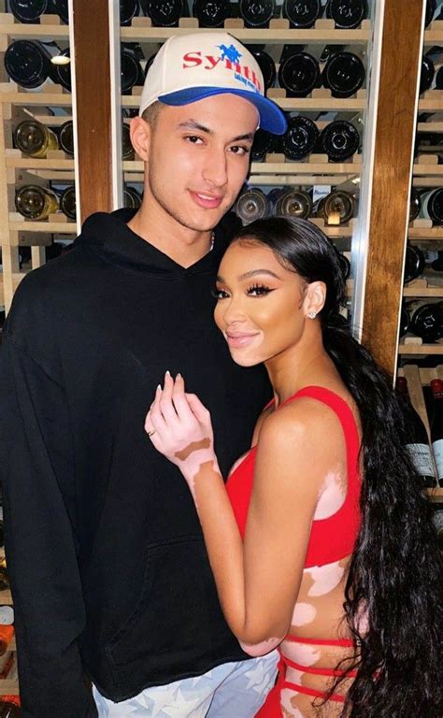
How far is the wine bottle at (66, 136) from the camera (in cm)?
156.3
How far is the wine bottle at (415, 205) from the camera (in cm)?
167.7
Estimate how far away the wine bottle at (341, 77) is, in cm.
153.2
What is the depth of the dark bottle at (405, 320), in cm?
179.9
